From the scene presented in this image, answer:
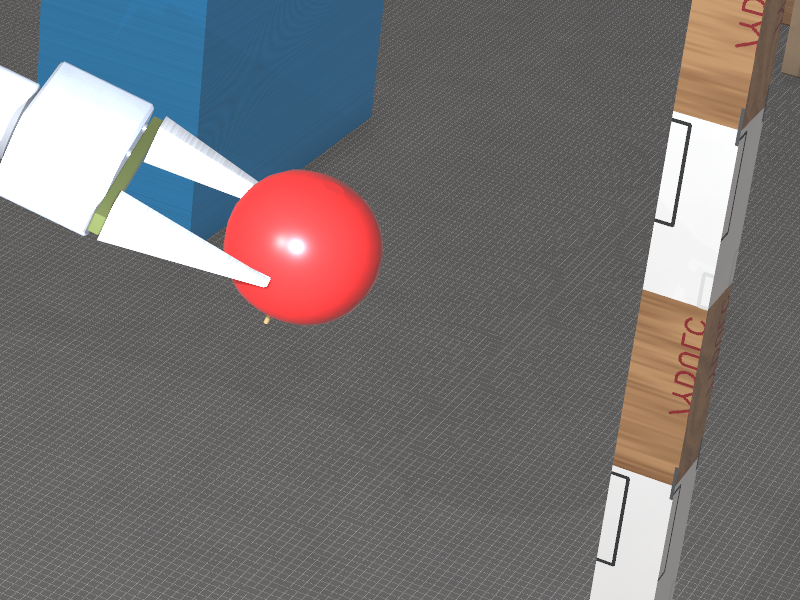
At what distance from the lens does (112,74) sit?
3149mm

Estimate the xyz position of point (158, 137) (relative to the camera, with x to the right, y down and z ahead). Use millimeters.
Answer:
(-120, -81, 1285)

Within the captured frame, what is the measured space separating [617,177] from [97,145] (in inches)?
93.18

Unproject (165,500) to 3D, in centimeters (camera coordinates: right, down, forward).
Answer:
(-24.7, 21.1, 273.2)

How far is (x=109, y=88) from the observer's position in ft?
4.149

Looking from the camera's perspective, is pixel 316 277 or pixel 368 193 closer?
pixel 316 277

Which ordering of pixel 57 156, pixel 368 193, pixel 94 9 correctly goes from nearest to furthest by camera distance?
pixel 57 156, pixel 94 9, pixel 368 193

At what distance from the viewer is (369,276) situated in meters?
1.240

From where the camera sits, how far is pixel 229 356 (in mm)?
3006

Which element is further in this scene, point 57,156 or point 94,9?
point 94,9

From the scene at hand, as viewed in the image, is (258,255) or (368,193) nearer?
(258,255)

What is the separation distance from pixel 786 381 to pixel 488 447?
1.375 feet

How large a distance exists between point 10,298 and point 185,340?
0.221 m

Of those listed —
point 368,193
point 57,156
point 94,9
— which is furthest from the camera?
point 368,193

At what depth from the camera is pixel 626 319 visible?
3.184 metres

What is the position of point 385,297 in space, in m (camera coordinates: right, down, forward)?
(-0.018, -0.003, 3.169)

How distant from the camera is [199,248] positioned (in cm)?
120.7

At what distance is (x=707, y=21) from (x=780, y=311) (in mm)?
1617

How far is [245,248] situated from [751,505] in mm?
1697

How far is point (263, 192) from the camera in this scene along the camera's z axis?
123.4 cm

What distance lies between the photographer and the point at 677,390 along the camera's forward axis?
1.784m

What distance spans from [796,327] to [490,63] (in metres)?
0.808

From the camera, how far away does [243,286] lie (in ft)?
4.060
